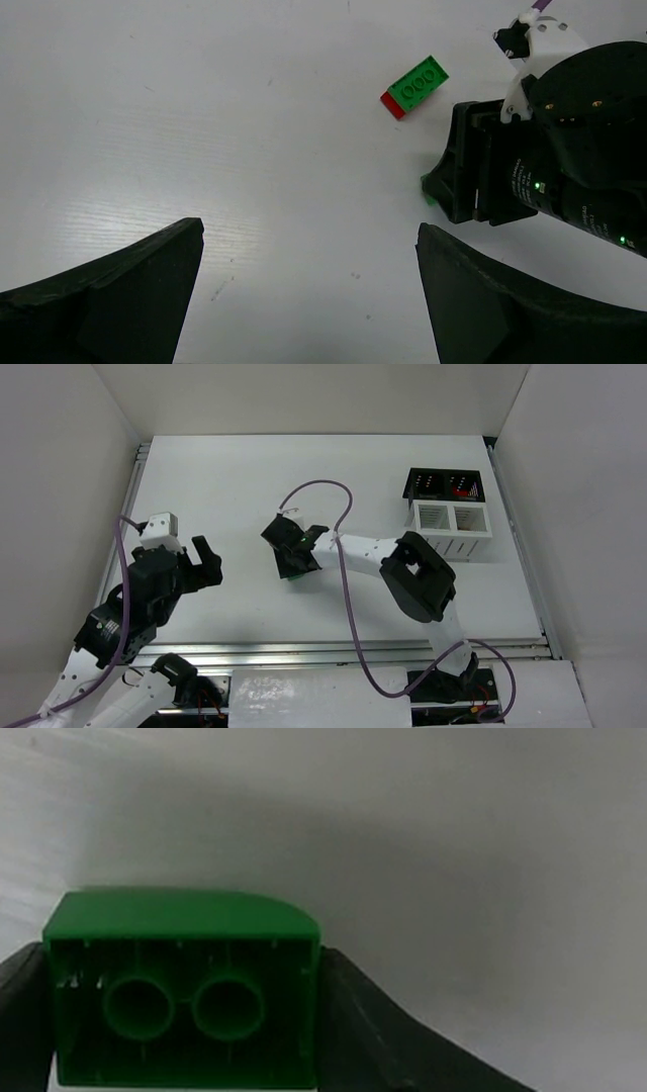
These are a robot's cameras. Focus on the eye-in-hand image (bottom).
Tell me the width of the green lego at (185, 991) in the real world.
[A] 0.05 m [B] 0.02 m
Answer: [A] 0.05 m
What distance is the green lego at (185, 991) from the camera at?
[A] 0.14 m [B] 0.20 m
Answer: [A] 0.14 m
